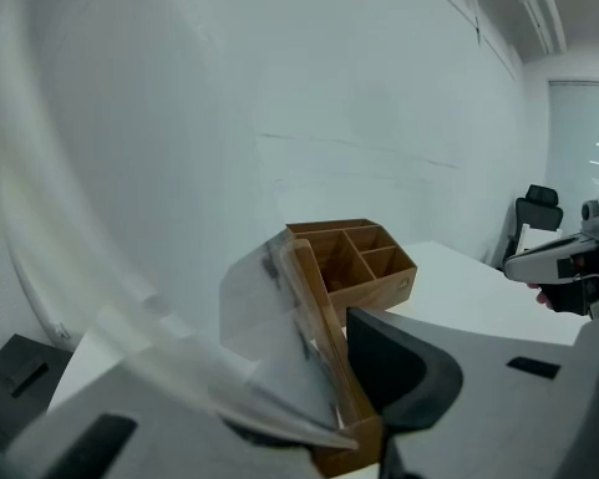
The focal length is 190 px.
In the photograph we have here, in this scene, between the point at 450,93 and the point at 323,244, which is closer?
the point at 323,244

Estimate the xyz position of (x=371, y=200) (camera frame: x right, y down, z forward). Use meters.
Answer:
(0.264, -0.141, 0.645)

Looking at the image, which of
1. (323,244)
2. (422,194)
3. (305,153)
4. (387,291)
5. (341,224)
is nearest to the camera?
(387,291)

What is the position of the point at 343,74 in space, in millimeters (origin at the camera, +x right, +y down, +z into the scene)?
(120, -517, 446)

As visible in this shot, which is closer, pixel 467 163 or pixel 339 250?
pixel 339 250

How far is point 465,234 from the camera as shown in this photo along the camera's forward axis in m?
0.97

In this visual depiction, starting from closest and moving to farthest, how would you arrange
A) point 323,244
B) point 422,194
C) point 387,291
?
point 387,291, point 323,244, point 422,194

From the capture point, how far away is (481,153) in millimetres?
768

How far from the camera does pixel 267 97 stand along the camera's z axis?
42.7 centimetres

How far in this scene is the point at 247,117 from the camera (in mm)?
437

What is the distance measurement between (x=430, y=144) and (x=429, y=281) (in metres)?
0.65

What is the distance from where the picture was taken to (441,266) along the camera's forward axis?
16.24 inches

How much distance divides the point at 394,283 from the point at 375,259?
0.182 feet

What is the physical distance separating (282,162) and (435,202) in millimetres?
762

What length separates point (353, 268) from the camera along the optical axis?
30.0 centimetres

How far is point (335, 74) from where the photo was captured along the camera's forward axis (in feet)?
1.45

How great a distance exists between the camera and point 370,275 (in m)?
0.26

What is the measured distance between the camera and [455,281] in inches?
13.61

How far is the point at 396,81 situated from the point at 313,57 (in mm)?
339

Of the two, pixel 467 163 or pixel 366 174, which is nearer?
pixel 366 174

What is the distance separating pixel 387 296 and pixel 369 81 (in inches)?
26.08

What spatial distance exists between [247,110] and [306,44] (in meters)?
0.28

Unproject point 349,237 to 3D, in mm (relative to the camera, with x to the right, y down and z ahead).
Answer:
(91, -4, 338)
